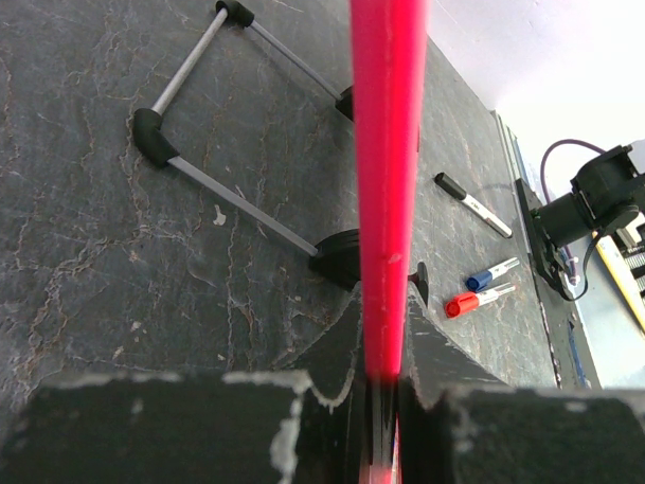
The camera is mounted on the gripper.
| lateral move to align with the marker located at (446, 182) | right 5.7 centimeters |
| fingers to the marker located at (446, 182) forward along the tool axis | 23.7 centimeters |
